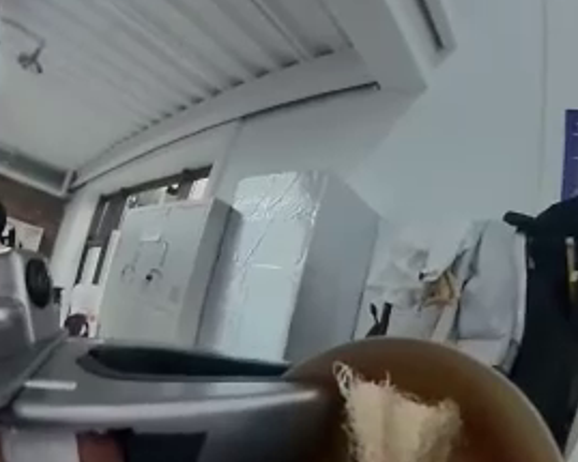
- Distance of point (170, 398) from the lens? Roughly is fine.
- Around 9 centimeters
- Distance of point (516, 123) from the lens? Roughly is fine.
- Around 108 centimeters
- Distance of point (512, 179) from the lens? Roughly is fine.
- Around 100 centimeters
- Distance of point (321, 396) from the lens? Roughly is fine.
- Around 11 centimeters
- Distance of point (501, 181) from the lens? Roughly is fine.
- Around 102 centimeters
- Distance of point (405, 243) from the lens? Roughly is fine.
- Around 83 centimeters
